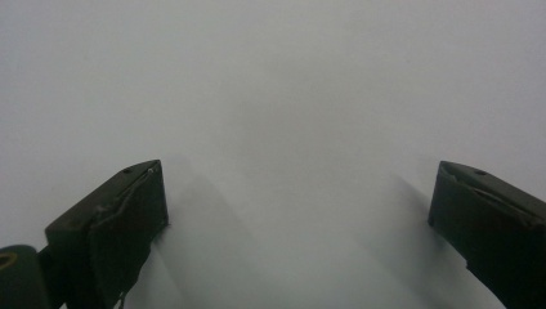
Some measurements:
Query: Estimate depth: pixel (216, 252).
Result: 9.4cm.
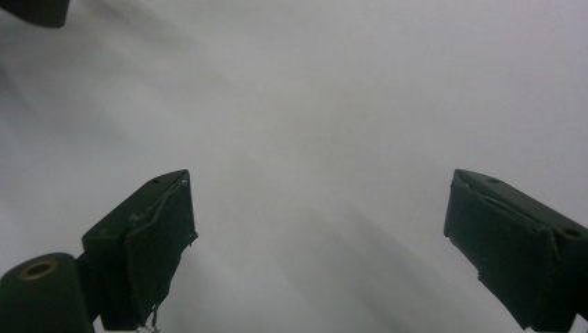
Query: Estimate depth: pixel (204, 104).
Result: 17.8cm.
